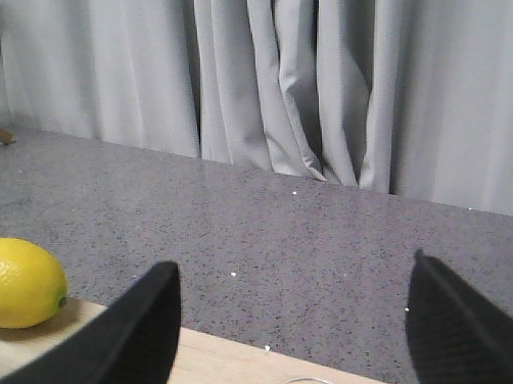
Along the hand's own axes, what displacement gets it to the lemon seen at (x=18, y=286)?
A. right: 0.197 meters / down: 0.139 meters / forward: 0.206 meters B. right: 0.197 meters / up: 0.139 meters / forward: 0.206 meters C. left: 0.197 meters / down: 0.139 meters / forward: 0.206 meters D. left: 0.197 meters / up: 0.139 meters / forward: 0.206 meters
C
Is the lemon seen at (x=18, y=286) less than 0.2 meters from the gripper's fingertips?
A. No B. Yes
A
